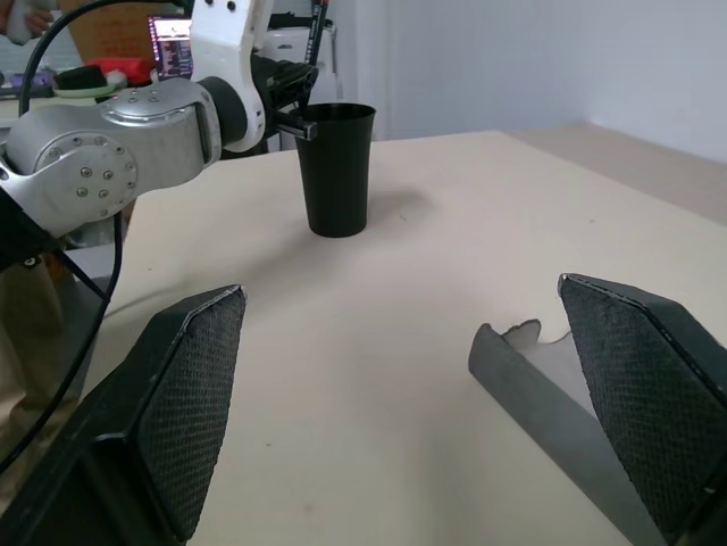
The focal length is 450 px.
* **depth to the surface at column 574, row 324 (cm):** 10
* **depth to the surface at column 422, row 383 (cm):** 28
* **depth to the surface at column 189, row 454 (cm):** 7
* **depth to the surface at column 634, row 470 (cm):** 7
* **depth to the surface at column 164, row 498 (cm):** 6
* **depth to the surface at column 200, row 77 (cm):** 31
